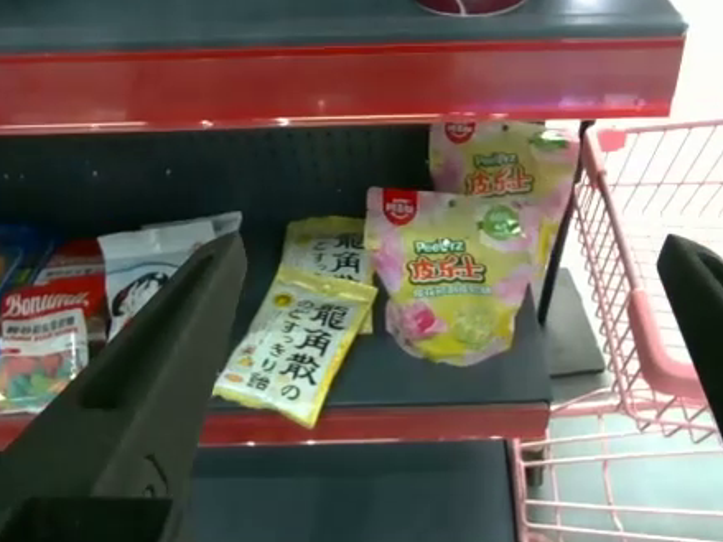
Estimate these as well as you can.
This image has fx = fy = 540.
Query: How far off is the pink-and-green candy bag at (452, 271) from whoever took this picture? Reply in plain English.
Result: About 0.550m from the camera.
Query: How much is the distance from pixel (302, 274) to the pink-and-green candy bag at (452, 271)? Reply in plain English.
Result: 0.232m or so.
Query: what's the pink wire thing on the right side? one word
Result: cart
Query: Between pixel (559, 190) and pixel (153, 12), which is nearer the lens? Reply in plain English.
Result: Pixel (153, 12), it seems.
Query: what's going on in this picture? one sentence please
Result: a gripper is facing a dark store shelf with red edges that holds several bags of candy, with a pink wire basket or cart on the right.
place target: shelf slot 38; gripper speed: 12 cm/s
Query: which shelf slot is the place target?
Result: the place target is shelf slot 38.
